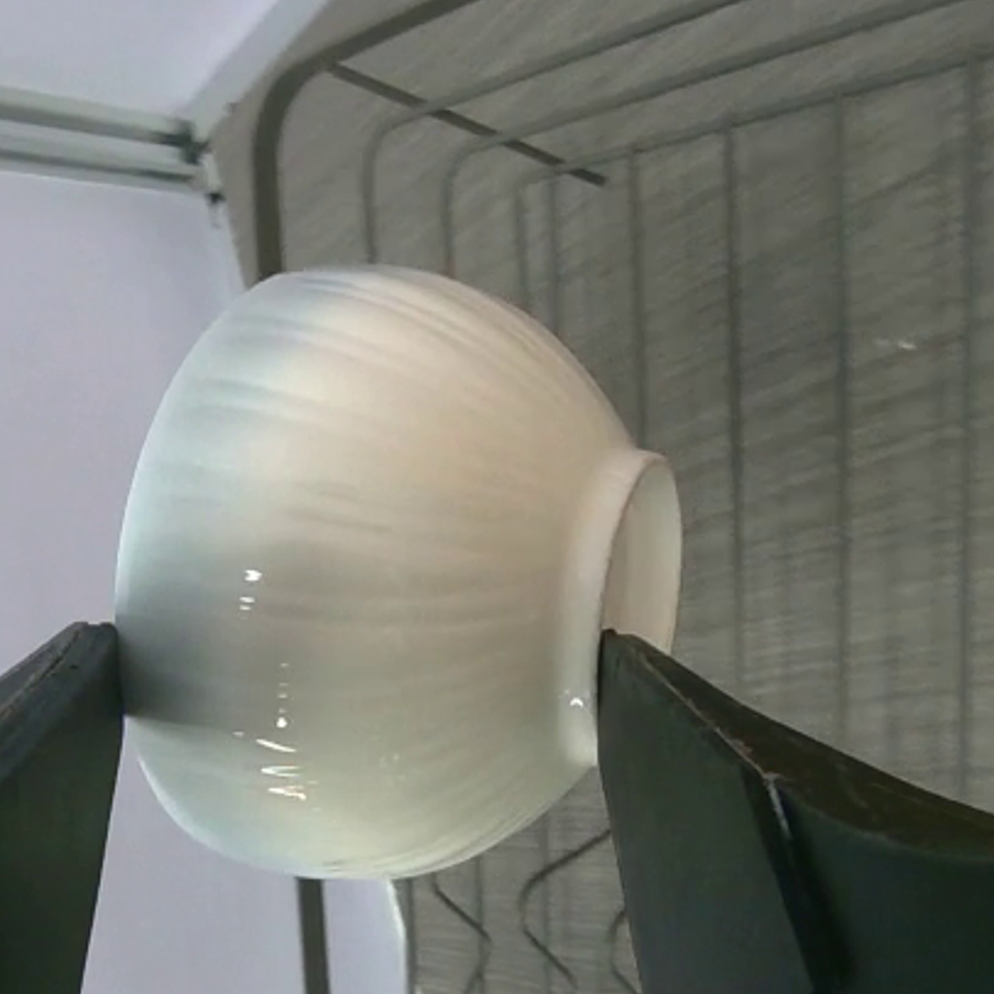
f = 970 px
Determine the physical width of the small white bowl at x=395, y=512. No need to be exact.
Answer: Approximately 0.09 meters.
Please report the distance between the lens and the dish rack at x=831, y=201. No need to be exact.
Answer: Approximately 0.26 meters.
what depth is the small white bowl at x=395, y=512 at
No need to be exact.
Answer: Approximately 0.13 meters.
